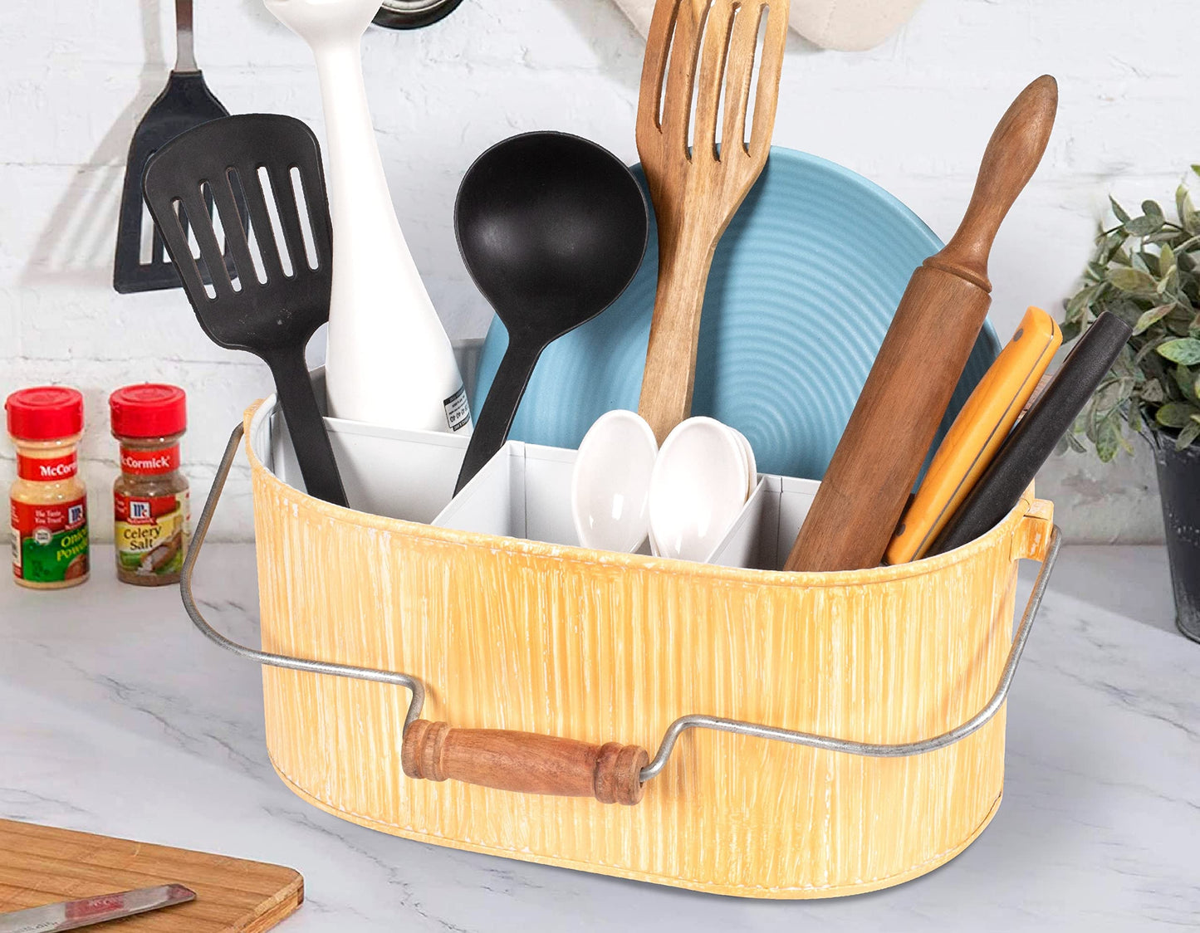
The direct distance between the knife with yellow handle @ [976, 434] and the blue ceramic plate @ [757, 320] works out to 8.2 inches.
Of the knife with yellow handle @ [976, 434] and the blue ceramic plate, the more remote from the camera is the blue ceramic plate.
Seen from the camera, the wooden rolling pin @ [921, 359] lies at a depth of 35.0 inches.
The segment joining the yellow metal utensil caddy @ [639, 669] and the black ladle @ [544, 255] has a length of 9.9 inches.
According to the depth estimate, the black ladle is 40.0 inches from the camera.
